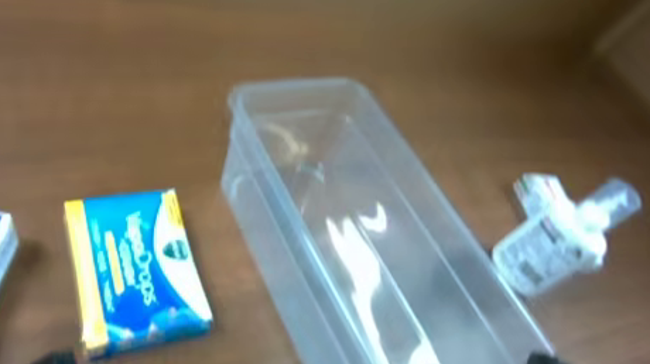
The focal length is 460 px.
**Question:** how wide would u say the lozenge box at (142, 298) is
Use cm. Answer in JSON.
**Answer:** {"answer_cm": 7.7}

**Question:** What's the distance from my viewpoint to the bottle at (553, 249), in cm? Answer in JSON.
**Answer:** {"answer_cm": 41.3}

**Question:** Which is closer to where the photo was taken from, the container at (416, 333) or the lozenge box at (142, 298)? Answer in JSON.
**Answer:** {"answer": "lozenge box"}

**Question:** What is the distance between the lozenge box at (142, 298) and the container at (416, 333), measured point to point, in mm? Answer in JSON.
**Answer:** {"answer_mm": 228}

